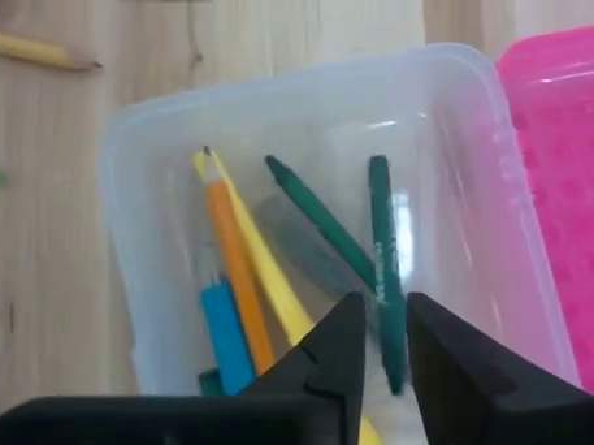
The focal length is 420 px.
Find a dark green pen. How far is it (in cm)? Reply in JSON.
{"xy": [297, 190], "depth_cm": 16.2}
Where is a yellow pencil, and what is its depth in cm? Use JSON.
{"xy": [42, 52], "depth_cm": 15.8}
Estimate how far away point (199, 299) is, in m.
0.157
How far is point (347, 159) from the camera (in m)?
0.171
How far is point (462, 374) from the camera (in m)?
0.068
